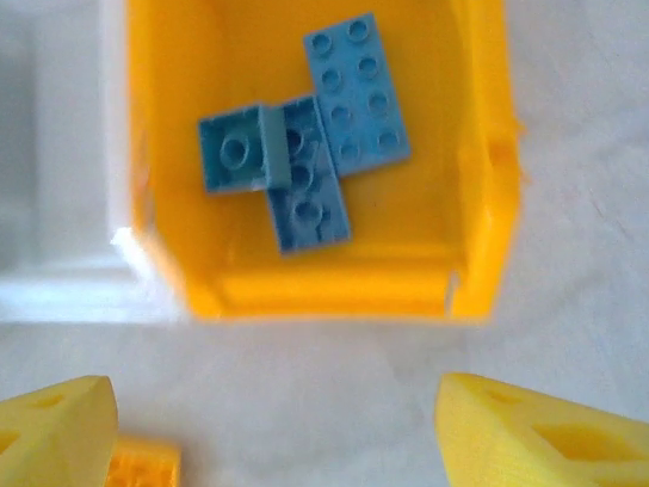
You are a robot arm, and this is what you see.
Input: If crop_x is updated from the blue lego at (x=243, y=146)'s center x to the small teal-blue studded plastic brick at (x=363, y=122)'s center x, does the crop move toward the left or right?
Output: right
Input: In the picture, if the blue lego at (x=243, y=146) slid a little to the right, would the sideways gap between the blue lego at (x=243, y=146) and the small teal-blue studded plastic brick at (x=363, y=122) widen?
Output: no
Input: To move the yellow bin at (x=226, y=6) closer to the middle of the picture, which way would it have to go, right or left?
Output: right
